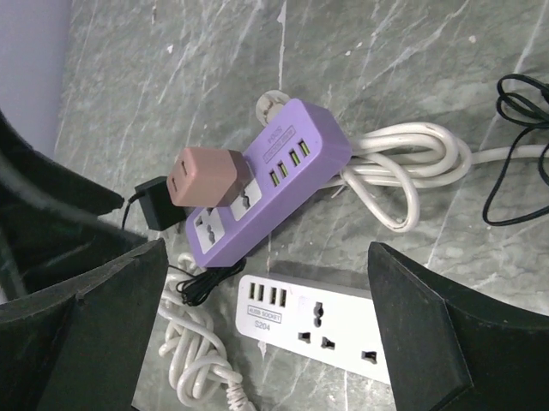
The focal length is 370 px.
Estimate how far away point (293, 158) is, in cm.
24.0
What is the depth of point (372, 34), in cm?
29.0
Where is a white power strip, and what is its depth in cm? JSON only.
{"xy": [311, 317], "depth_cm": 26.1}
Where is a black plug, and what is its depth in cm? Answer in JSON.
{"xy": [165, 214], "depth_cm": 38.4}
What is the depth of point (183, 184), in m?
0.247
